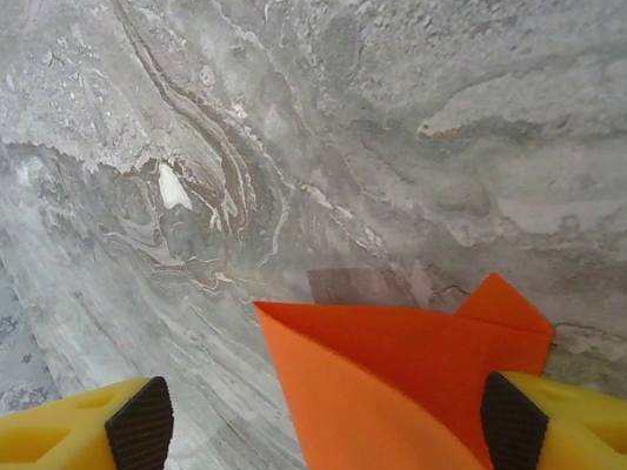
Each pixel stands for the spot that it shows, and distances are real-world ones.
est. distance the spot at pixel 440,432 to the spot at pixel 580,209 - 5.8 centimetres
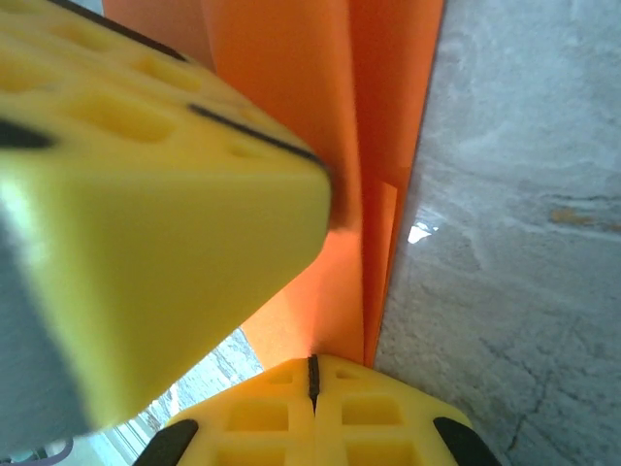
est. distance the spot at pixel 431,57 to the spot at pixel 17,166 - 5.1 centimetres
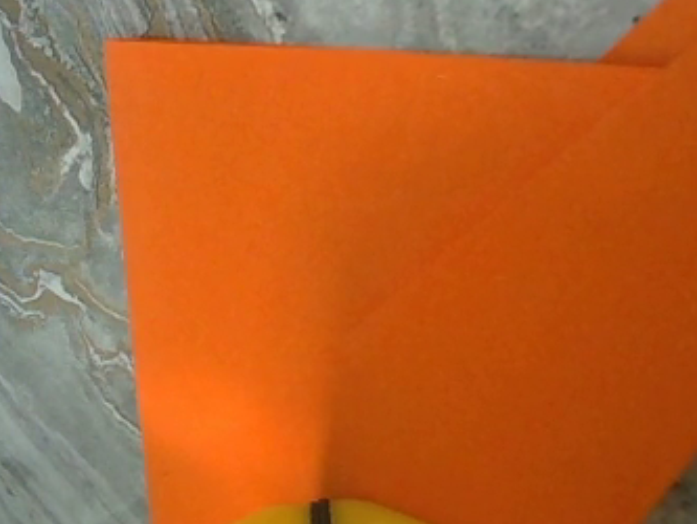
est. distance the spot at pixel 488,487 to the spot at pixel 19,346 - 8.7 centimetres
